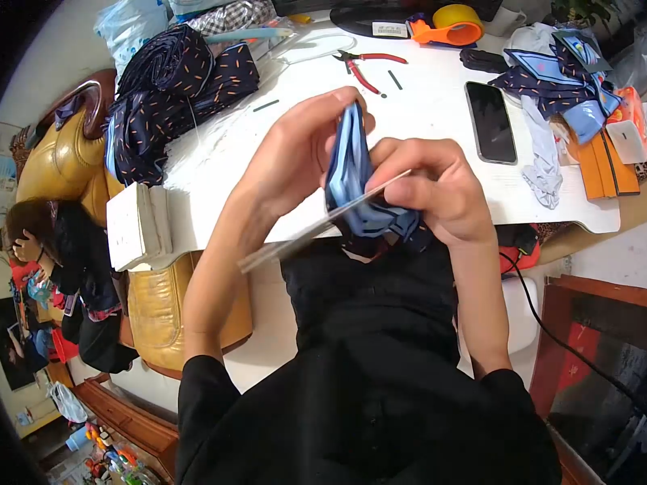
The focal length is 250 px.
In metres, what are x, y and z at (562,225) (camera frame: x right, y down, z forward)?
(0.844, -0.072, 0.572)

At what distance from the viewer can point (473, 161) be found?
333mm

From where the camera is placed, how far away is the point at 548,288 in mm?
881

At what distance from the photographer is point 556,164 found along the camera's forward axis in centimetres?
28.0

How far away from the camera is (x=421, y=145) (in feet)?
0.504

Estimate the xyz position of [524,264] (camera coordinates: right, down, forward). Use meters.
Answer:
(0.577, 0.060, 0.541)

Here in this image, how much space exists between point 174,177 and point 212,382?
37.3 centimetres

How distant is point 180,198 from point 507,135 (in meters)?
0.607

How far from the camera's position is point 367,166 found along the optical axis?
0.163 metres

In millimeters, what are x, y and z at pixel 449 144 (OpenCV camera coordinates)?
(94, -77, 162)

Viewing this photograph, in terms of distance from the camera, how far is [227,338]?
1154 mm

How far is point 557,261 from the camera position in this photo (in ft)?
2.630

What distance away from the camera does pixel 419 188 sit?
0.152 m

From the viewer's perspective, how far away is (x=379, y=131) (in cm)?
36.1
